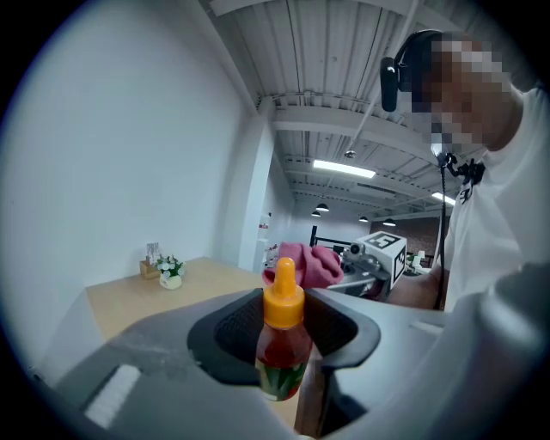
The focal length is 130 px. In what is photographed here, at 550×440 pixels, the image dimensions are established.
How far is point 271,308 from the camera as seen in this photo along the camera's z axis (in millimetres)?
91

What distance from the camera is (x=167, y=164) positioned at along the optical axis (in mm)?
642

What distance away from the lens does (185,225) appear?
891 millimetres

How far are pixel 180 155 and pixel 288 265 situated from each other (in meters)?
1.05

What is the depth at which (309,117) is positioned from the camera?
1447mm

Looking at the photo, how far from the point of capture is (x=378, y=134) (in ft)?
4.02

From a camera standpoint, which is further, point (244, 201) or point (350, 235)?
point (350, 235)

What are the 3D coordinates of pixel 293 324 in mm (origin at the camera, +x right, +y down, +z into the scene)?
(14, 85, 91)

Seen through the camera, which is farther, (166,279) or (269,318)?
(166,279)

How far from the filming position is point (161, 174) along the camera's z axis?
0.63 meters

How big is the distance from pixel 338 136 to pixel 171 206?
258.4 cm

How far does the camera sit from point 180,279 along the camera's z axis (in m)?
0.60

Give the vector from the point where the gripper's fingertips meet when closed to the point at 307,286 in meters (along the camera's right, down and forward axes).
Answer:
(0.025, 0.018, 0.024)

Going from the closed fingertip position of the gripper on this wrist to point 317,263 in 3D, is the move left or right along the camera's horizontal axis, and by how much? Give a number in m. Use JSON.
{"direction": "right", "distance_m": 0.037}

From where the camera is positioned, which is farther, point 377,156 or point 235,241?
point 377,156

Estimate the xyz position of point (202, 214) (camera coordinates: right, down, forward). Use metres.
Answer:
(-0.664, -0.070, 1.059)

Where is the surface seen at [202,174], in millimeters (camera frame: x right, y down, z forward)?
(-628, -400, 968)

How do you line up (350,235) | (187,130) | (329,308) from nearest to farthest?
(329,308), (187,130), (350,235)

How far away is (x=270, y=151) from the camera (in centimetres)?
172.4

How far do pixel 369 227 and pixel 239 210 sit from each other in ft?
15.61

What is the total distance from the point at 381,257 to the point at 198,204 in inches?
47.08

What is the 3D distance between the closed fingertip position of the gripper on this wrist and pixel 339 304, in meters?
0.05

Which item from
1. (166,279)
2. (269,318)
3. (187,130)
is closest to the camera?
(269,318)

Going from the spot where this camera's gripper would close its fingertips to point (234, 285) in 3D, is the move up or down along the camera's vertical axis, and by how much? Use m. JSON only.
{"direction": "down", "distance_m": 0.354}

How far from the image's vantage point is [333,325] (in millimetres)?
66

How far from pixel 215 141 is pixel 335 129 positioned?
149.1cm

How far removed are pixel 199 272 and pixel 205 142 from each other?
3.395ft
